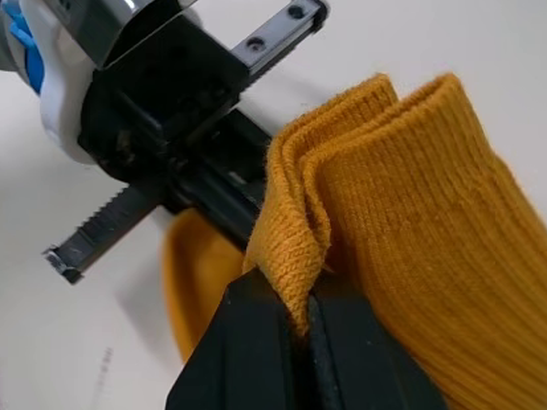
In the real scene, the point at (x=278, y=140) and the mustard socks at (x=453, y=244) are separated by 4 cm, point to point.
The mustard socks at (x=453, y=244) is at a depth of 10 cm.
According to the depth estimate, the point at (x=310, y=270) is 9 cm from the camera.
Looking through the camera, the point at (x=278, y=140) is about 10 cm away.
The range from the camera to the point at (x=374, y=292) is 10 cm.
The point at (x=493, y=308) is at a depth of 10 cm.
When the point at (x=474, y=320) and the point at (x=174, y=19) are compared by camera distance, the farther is the point at (x=174, y=19).
